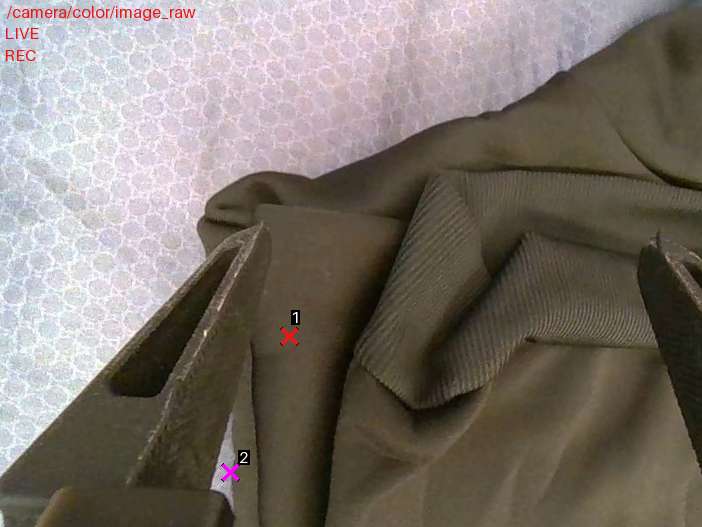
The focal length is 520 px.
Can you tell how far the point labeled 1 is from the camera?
The camera is separated from the point labeled 1 by 6.7 inches.

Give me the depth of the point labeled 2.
The z-distance from the camera to the point labeled 2 is 7.7 inches.

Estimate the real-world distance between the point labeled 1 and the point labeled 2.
A straight line from the point labeled 1 to the point labeled 2 would be 2.5 inches long.

